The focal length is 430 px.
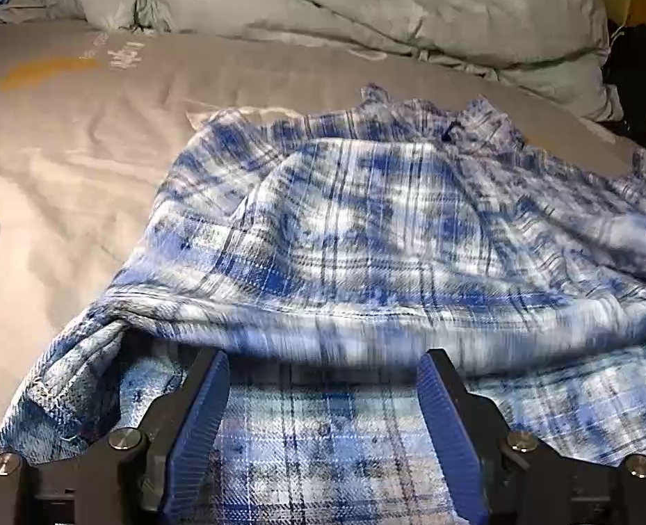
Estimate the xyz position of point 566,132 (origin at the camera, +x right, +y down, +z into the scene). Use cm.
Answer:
(38.7, -20.3, 57.9)

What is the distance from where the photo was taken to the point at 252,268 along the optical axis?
20.7cm

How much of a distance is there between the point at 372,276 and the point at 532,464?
0.17 metres

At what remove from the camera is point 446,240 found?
271 mm

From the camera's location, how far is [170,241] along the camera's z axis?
0.698ft

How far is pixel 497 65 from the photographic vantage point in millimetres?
666

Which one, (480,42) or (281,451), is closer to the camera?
(281,451)

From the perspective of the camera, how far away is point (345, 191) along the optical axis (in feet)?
0.92

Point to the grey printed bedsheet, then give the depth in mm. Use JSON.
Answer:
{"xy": [44, 144], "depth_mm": 285}

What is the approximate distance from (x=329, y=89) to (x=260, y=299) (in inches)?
15.09

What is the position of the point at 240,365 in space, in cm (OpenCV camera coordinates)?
(-3.5, 4.5, 17.9)

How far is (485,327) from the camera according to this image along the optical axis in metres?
0.20

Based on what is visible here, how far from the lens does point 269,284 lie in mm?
204

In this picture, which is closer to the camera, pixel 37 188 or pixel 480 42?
pixel 37 188

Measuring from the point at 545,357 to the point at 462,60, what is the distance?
2.062ft

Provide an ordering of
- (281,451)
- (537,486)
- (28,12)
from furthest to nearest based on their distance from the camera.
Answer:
(28,12), (281,451), (537,486)

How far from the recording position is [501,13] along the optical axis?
59.7cm

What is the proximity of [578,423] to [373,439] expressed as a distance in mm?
117
